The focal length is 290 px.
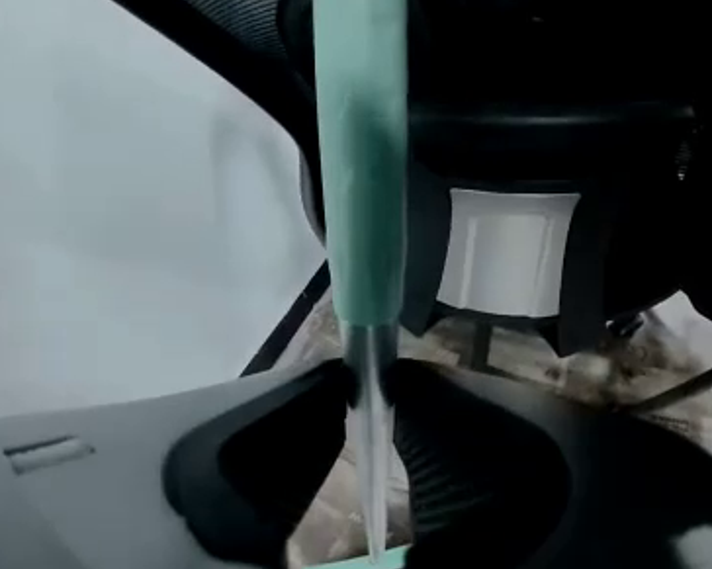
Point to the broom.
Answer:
(362, 118)

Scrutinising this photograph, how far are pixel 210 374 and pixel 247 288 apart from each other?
7.62 inches

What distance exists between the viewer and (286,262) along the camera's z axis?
663mm

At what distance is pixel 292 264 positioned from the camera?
2.232ft

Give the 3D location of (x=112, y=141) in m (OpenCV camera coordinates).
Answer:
(-0.339, -0.177, 0.311)

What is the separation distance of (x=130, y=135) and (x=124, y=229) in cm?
13.5

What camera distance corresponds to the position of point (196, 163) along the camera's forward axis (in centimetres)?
42.5

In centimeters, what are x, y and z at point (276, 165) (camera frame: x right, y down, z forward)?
(-16.3, -23.5, 55.2)

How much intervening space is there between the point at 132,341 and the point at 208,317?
0.144 metres

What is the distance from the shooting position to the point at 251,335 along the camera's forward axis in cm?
64.4

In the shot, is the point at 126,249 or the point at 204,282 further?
the point at 204,282

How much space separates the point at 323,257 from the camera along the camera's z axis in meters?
0.762

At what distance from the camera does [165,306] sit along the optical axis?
0.464 m

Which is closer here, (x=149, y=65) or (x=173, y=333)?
(x=149, y=65)

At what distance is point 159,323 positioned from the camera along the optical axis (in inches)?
18.24

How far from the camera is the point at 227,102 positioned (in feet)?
1.385

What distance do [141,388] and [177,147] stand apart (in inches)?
16.23
